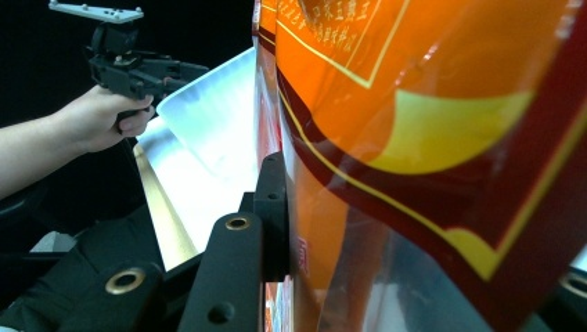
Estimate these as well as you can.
Quick check: how far is pixel 211,249 from pixel 112,132 in m?
approximately 0.419m
Depth to pixel 100,238, please. In m, please.
approximately 0.405m
Which is nearest the camera out of pixel 144,269 and pixel 108,82?
pixel 144,269
Estimate how far from the lens pixel 211,249 is. In m, please.
approximately 0.067m
What is the Euclidean distance between pixel 100,238 and pixel 108,82 in m?
approximately 0.208m
